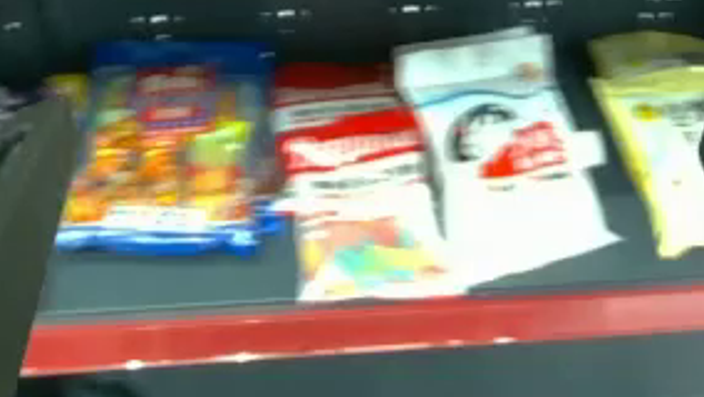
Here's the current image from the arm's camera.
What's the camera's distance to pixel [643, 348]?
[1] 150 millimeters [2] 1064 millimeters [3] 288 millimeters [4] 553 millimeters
2
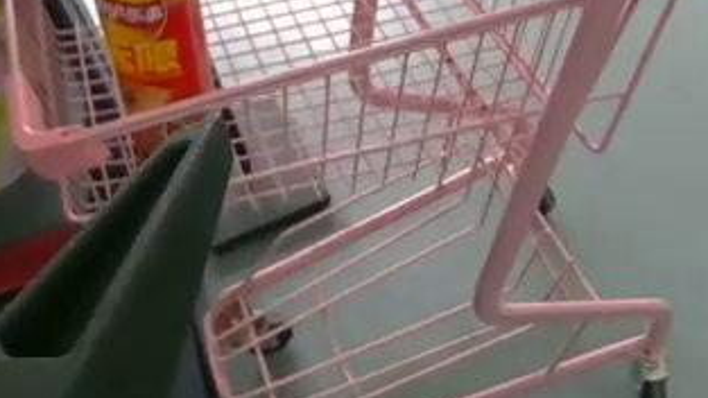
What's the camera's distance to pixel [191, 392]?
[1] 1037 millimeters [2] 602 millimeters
1
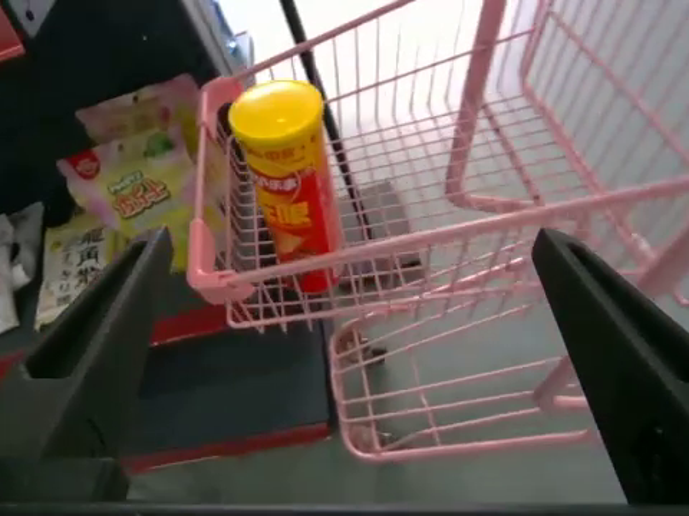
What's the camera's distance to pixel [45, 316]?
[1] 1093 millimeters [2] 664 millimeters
2
